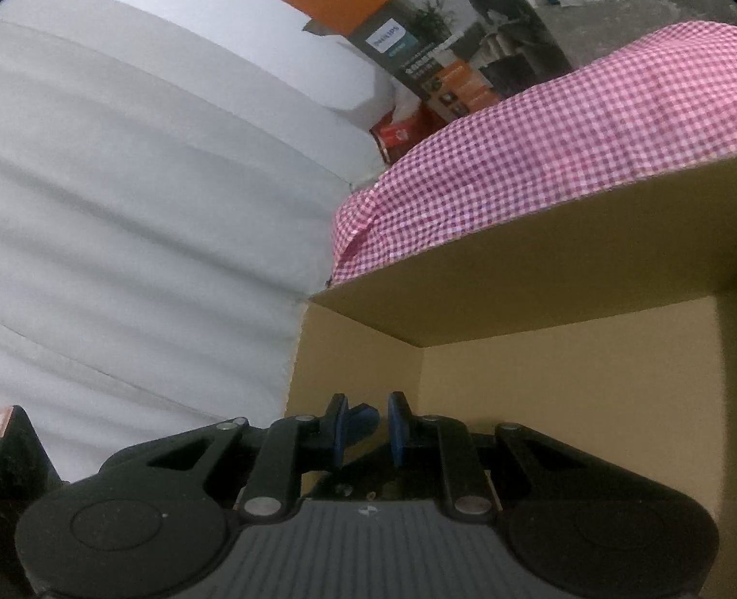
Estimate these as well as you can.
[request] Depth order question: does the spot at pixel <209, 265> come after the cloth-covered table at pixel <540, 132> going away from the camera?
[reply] yep
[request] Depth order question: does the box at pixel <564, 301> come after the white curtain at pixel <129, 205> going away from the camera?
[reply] nope
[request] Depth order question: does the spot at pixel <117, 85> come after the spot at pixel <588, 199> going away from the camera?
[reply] yep
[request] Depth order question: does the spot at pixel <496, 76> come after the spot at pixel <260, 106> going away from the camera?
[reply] nope
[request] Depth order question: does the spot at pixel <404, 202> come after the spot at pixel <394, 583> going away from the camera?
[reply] yep
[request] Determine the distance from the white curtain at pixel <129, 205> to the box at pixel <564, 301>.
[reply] approximately 1135 mm
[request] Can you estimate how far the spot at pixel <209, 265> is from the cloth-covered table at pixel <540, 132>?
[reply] approximately 1040 mm
